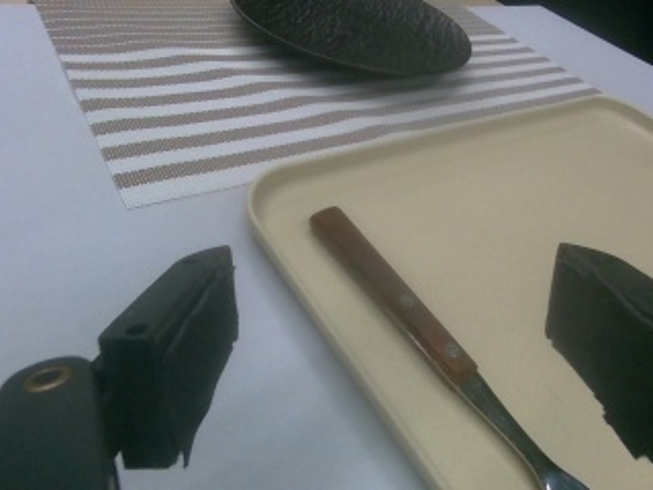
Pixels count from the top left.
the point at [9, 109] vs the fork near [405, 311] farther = the point at [9, 109]
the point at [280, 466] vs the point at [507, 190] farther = the point at [507, 190]
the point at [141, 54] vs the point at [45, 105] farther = the point at [141, 54]
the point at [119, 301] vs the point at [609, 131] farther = the point at [609, 131]
